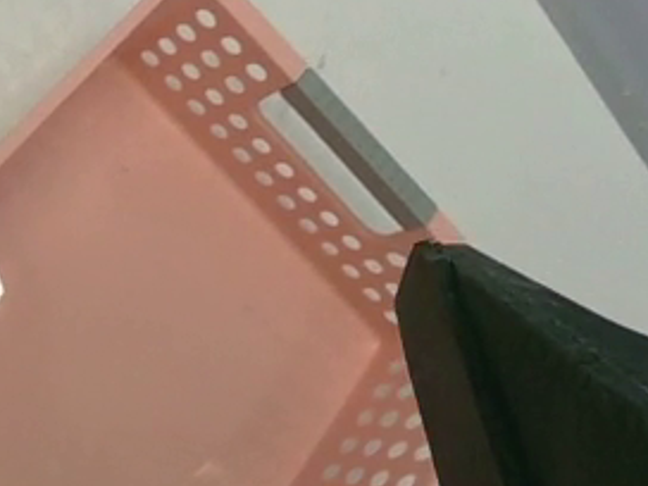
Identify the one closer to the camera: the point at (546, 98) or the point at (234, 39).
I'd say the point at (234, 39).

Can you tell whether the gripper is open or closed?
No, only one dark part that looks like a gripper finger is in view, so its state can't be told.

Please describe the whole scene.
A pink plastic basket with rows of holes in its sides and a grey strip along its handle sits on a pale surface. It looks mostly empty, and part of it is cut off by the edge of the photo. A dark object, probably part of the gripper, covers the lower right.

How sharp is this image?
The image is somewhat soft and blurry, with little fine detail.

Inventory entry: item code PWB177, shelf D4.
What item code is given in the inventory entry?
PWB177

